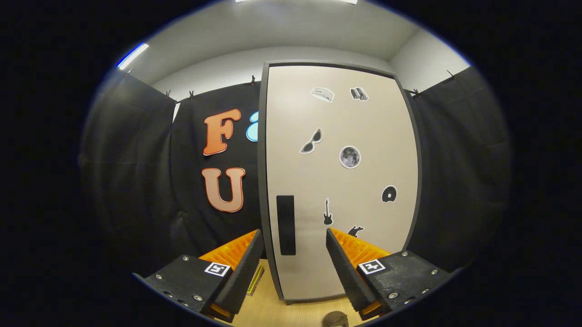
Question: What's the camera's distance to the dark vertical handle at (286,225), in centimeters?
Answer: Depth: 29.3 cm.

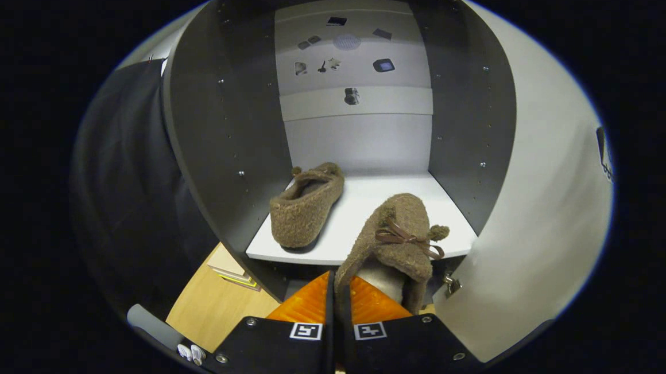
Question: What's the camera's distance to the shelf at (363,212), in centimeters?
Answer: Depth: 29.7 cm.

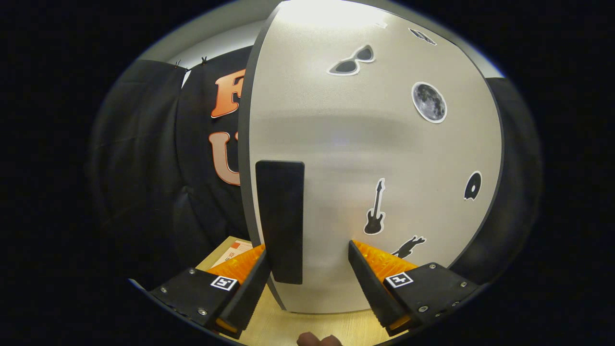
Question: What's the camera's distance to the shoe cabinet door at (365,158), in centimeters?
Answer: Depth: 12.6 cm.

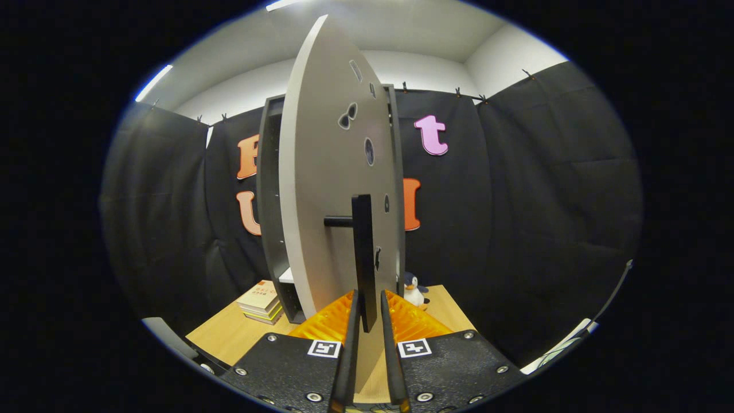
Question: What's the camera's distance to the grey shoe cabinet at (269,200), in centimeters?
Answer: Depth: 47.1 cm.

